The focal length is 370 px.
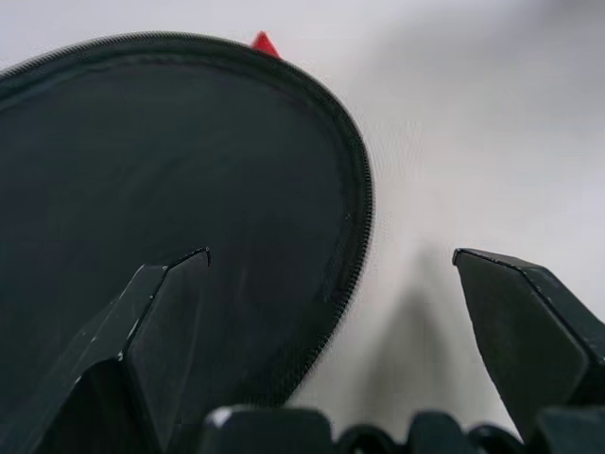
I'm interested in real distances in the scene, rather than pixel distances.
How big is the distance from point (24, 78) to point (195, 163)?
12.3 centimetres

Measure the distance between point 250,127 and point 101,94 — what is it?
0.286 ft

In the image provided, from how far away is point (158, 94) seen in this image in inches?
7.34

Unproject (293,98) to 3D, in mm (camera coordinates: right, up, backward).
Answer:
(-4, 61, -174)

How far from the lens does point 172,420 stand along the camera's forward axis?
0.229 ft

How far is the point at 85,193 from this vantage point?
158mm

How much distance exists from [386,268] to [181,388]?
0.080 metres

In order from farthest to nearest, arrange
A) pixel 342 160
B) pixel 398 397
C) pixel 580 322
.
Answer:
pixel 342 160 > pixel 398 397 > pixel 580 322

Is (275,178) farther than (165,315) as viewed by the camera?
Yes

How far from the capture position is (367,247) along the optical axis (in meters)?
0.135

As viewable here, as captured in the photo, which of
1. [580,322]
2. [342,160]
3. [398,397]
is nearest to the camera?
[580,322]

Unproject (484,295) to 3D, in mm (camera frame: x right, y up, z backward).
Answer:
(43, -16, -88)

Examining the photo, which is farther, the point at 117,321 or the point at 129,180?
the point at 129,180

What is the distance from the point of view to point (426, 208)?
144 millimetres

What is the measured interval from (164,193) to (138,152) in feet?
0.097

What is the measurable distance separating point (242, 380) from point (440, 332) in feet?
0.210

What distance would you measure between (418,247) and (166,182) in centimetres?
10.5

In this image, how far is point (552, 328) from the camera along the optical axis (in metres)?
0.066

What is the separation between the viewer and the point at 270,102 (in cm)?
17.4

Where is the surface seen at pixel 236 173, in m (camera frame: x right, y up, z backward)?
(-0.027, 0.023, -0.154)

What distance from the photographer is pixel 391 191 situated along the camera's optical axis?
0.148 meters

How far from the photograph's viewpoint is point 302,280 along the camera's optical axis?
12.4cm
